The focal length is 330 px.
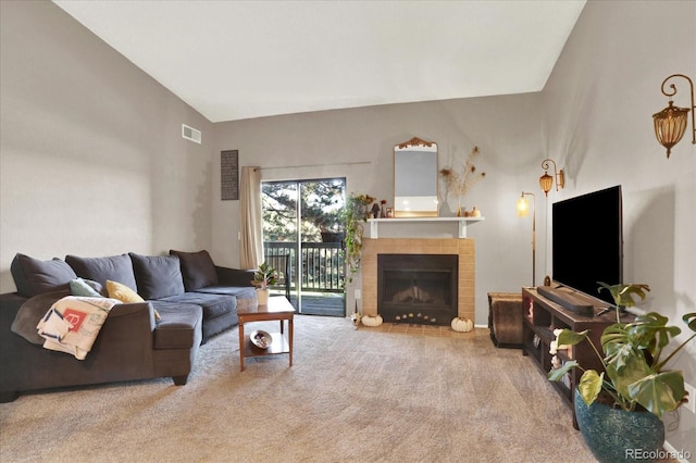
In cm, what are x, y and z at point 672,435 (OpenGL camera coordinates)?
(173, -109, -176)

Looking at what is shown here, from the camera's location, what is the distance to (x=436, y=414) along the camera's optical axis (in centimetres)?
216

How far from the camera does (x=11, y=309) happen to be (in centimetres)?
241

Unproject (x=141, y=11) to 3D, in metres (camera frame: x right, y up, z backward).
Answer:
(-1.92, 2.05, -3.06)

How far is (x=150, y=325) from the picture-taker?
2545 mm

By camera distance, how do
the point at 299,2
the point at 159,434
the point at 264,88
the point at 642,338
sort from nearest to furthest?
the point at 642,338 → the point at 159,434 → the point at 299,2 → the point at 264,88

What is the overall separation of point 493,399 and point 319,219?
322cm

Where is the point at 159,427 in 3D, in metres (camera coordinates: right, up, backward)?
(-1.16, -1.21, -2.03)

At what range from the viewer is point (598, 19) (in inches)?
101

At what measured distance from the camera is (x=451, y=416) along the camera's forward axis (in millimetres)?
2139

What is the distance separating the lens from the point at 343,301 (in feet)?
15.9

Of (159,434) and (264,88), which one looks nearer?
(159,434)

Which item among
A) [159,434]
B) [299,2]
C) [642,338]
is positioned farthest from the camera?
[299,2]

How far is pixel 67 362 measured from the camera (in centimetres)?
244

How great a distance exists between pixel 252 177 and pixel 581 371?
4.43 metres

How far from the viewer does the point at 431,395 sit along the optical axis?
2.43 meters

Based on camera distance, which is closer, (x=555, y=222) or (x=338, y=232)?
(x=555, y=222)

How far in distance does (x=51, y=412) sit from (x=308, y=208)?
11.2 ft

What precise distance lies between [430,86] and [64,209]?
4.17 m

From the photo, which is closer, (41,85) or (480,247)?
(41,85)

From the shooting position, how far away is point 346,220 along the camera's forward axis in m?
4.52

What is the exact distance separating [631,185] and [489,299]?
181cm

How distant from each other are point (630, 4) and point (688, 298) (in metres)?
1.88
